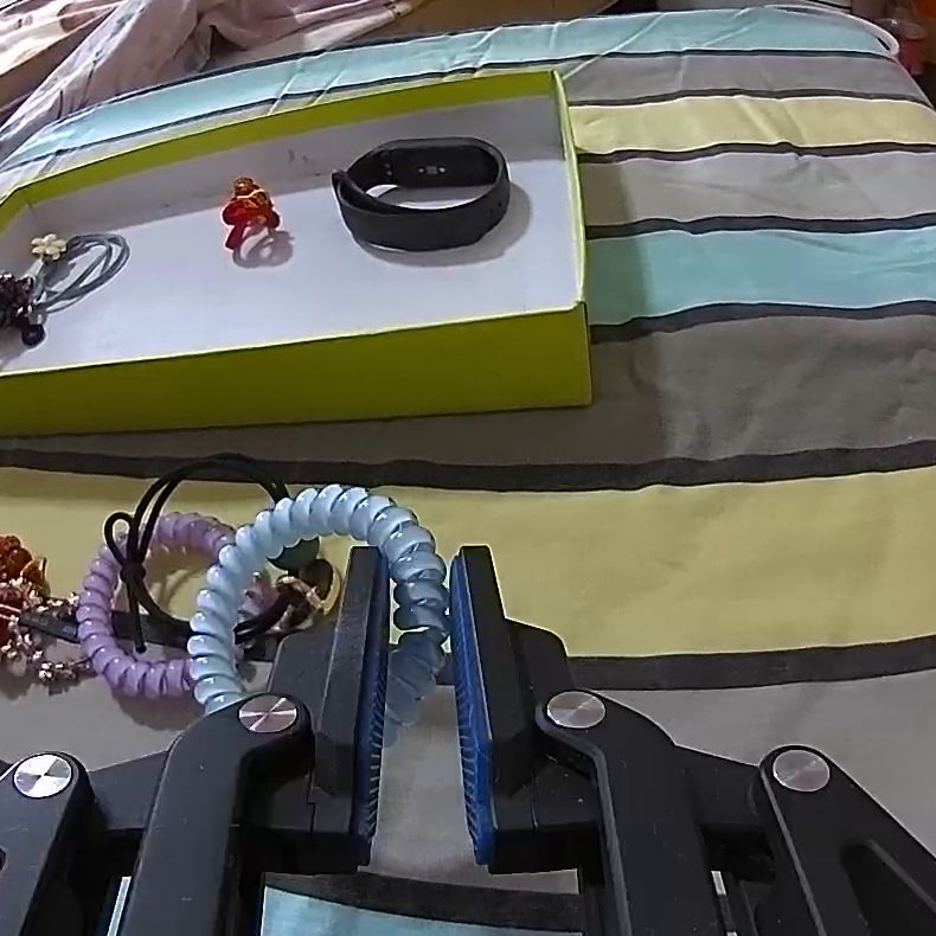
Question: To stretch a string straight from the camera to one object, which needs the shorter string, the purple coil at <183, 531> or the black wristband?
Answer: the purple coil

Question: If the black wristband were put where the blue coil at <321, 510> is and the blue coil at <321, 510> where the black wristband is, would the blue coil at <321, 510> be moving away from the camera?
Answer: yes

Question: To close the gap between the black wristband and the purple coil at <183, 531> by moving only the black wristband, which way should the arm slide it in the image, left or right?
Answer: left

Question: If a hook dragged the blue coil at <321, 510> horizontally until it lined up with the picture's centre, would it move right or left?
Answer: right

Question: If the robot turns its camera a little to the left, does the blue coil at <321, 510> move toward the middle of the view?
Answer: yes

